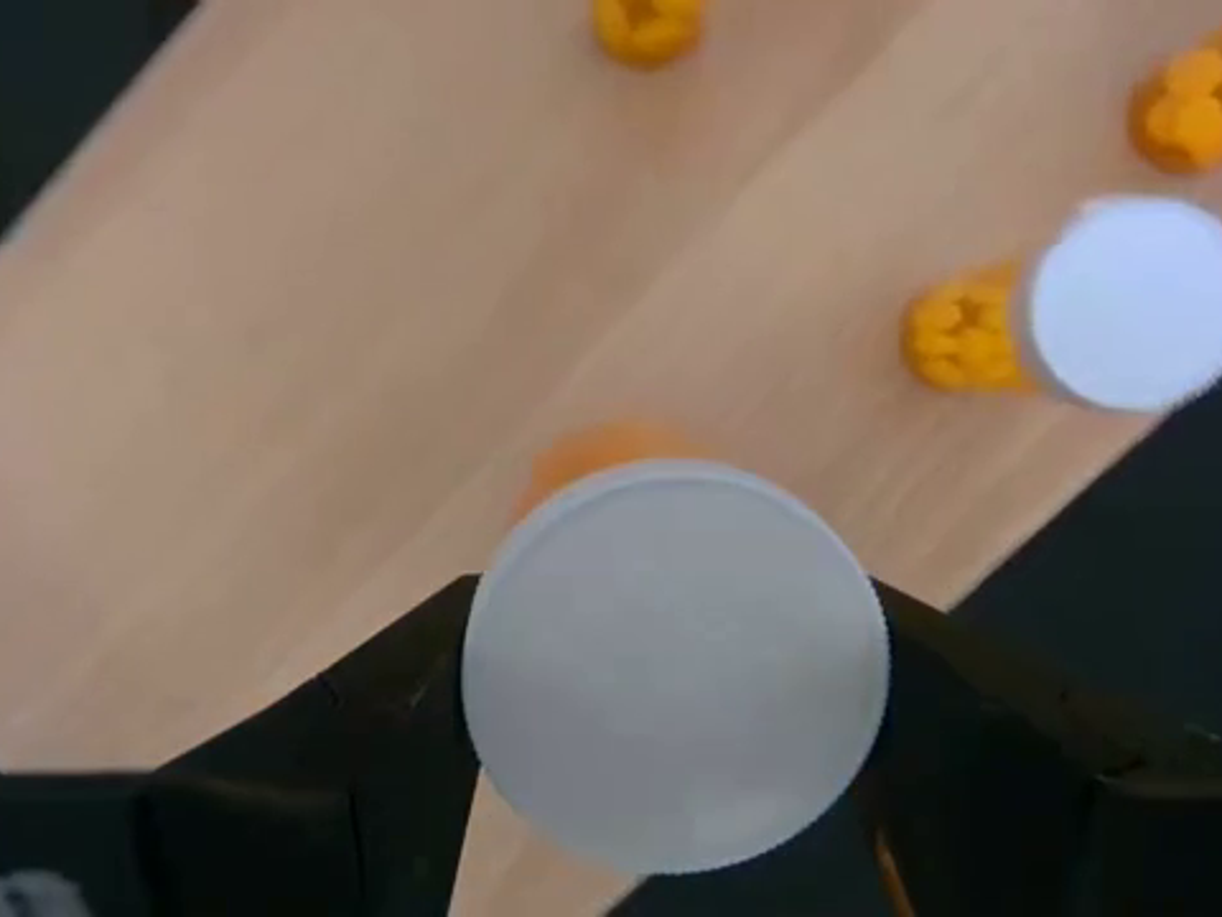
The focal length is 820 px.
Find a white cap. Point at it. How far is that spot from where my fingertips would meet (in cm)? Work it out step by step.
Where the fingertips would meet: at (656, 601), depth ~ 10.9 cm
White cap: at (1136, 314), depth ~ 10.0 cm
Ahead = object depth - fingertip depth = 10.0 - 10.9 = -0.9 cm
Right of the fingertips ~ 5.8 cm
Down from the fingertips ~ -3.6 cm
Straight-line distance = sqrt(ahead**2 + right**2 + down**2) = sqrt((-0.9)**2 + 5.8**2 + (-3.6)**2) = 6.9 cm
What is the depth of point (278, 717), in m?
0.067
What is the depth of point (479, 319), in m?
0.169
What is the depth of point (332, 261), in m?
0.171
